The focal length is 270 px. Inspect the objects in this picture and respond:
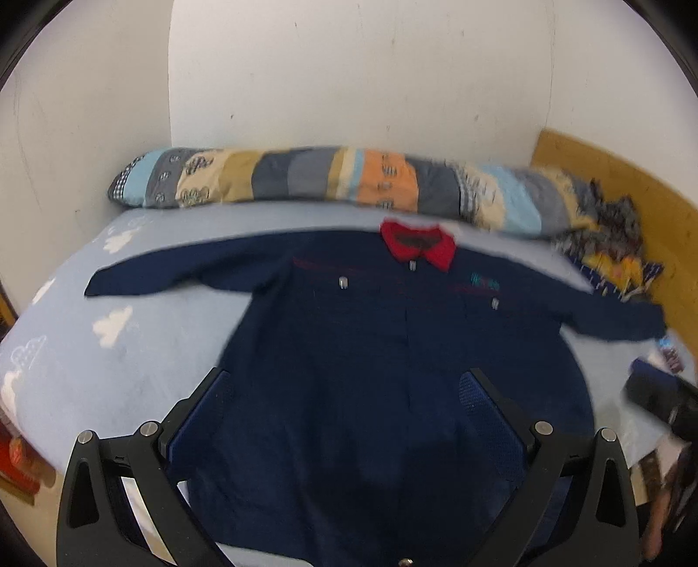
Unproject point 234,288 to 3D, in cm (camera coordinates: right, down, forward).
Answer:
(-19.1, -0.6, 42.8)

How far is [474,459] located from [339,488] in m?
0.149

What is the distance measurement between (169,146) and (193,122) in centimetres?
18.4

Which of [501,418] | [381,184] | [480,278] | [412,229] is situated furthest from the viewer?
[381,184]

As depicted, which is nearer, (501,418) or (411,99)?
(501,418)

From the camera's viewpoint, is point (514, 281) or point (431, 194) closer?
point (514, 281)

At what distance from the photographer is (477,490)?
199mm

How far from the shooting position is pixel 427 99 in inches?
37.87

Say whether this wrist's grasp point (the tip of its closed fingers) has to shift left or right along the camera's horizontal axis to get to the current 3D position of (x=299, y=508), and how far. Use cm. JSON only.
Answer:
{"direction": "left", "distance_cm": 4.4}

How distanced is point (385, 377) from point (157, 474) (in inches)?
11.59

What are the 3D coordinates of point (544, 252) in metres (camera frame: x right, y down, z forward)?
(0.604, -0.122, 0.653)

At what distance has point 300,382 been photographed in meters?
0.298

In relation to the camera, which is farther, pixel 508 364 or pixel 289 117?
pixel 289 117

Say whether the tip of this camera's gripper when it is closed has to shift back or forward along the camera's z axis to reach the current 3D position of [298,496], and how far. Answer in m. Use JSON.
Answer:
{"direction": "forward", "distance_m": 0.062}

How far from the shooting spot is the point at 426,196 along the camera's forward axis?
0.698 m

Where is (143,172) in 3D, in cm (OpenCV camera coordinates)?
(-71.5, -42.0, 66.9)

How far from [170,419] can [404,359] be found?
30.6 cm

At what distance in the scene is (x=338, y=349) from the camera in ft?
1.141

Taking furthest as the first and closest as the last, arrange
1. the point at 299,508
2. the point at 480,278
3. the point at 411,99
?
the point at 411,99
the point at 480,278
the point at 299,508

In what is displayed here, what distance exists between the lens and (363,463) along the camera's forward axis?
0.228 m

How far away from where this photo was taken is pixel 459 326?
1.288 ft

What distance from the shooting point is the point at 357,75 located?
900 millimetres

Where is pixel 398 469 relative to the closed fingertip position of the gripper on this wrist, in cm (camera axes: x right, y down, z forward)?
(5.1, 14.4, 9.3)

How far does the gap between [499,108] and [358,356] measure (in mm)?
1386

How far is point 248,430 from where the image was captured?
0.241 m

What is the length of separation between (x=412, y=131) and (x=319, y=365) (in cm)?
117.5

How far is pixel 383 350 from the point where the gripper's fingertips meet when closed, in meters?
0.228
